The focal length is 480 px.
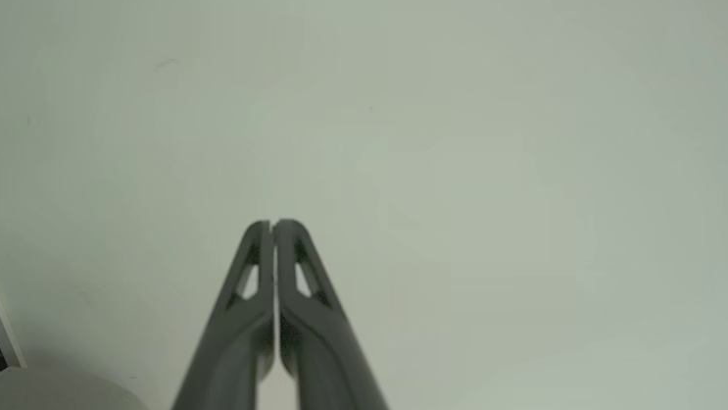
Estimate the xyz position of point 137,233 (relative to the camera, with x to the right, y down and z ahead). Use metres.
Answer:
(-0.310, 0.041, 0.617)

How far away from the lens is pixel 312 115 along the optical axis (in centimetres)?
56.8

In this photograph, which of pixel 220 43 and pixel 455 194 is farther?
pixel 455 194

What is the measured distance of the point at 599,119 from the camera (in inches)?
24.53

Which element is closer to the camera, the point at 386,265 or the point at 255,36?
the point at 255,36

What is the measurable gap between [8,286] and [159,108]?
392mm

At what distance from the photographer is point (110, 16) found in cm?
46.9

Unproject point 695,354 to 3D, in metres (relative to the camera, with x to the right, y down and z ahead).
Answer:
(0.512, 0.234, 0.853)

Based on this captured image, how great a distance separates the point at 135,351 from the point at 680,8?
85.2 cm

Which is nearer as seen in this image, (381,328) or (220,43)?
(220,43)

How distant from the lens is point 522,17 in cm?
54.6

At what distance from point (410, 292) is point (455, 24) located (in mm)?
380

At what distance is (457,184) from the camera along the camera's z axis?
64.7 centimetres

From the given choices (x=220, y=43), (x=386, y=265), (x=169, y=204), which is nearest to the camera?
(x=220, y=43)

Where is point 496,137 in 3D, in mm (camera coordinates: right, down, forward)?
(155, -82, 619)

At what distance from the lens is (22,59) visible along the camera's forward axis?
473 millimetres

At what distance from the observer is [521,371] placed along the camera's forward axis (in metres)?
0.85

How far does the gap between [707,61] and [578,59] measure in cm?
14.6

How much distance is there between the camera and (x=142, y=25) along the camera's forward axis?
1.578 ft

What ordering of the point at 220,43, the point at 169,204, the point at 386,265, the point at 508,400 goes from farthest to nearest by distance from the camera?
the point at 508,400, the point at 386,265, the point at 169,204, the point at 220,43

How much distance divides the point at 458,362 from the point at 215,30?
2.072ft

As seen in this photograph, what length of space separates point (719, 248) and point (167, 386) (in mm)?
855

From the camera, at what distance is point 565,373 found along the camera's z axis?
86.0cm
